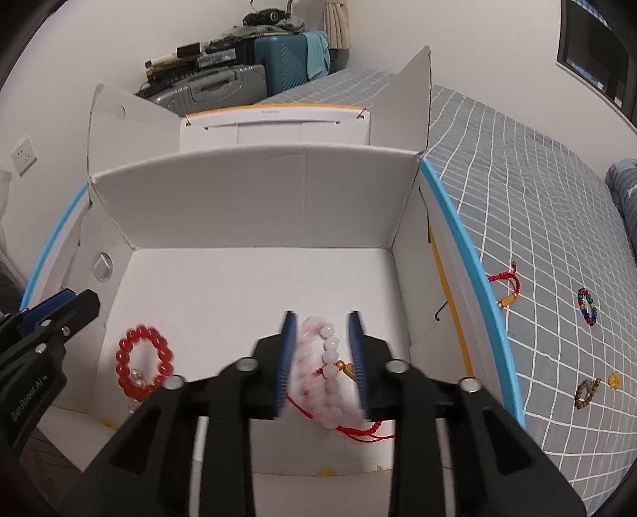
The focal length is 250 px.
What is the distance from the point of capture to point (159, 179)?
178 mm

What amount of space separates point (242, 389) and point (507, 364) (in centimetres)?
11.0

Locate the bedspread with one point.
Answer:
(537, 179)

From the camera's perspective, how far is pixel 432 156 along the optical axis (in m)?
0.465

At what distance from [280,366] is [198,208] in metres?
0.191

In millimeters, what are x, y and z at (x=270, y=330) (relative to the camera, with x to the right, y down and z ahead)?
(-48, 63, 206)

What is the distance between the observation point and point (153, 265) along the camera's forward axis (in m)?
0.238

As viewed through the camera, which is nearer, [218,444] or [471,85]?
[218,444]

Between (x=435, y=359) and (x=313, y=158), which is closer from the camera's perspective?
(x=435, y=359)

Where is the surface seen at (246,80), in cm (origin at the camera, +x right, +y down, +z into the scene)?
(-26.5, -59.8, 63.2)

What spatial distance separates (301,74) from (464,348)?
1071mm

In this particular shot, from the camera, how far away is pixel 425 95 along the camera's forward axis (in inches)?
6.45

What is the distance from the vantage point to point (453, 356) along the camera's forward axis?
0.126m

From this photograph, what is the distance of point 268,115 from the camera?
0.356 m

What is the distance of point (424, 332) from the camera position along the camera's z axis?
17.4cm

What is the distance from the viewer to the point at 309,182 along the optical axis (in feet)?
0.643

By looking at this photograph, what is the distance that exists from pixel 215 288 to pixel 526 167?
0.839 meters

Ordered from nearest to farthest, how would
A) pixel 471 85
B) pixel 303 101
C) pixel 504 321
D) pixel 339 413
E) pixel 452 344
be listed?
pixel 452 344 → pixel 339 413 → pixel 504 321 → pixel 303 101 → pixel 471 85
